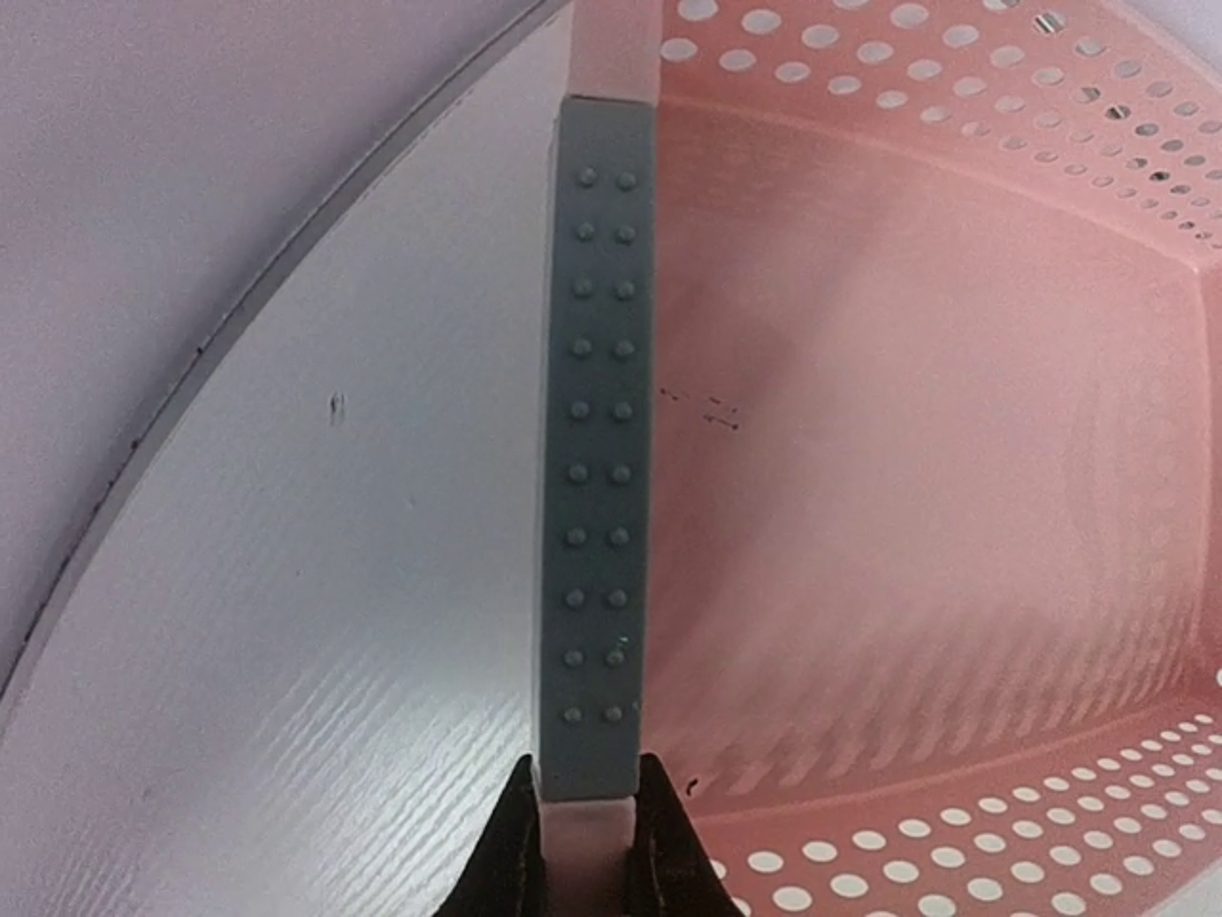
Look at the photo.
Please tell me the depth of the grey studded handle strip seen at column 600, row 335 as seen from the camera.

about 6.5 centimeters

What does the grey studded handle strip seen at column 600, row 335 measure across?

about 1.0 centimeters

